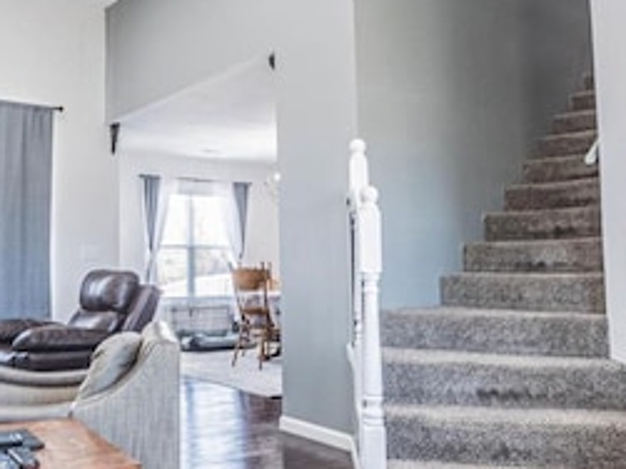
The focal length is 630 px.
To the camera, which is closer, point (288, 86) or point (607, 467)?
point (607, 467)

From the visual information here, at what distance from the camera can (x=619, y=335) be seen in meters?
3.15

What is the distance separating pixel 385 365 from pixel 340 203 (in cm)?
107

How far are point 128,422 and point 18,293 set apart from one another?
3.78m

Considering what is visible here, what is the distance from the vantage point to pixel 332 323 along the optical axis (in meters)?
3.91

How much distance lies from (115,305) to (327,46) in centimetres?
248

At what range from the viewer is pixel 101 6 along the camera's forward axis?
6.04m

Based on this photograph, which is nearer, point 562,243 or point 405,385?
point 405,385

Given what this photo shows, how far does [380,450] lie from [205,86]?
3420mm

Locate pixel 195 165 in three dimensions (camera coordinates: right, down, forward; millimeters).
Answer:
(-1705, -971, 8640)

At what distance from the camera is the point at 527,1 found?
4.90 metres

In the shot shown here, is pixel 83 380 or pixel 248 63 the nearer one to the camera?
pixel 83 380

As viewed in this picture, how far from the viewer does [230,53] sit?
4.73 m

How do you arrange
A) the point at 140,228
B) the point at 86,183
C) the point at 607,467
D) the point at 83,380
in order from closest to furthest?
the point at 83,380 → the point at 607,467 → the point at 86,183 → the point at 140,228

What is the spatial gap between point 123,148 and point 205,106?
219 centimetres

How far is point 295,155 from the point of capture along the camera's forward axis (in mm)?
4159

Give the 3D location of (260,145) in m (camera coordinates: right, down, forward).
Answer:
(-0.74, -1.11, 7.92)

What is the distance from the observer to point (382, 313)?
11.8ft

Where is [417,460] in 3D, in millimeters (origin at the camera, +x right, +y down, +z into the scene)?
(401, 981, 2948)

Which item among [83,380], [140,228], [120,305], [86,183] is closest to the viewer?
[83,380]

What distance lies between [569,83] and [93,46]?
13.6ft

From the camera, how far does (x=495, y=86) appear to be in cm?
456

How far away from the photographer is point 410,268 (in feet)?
13.1
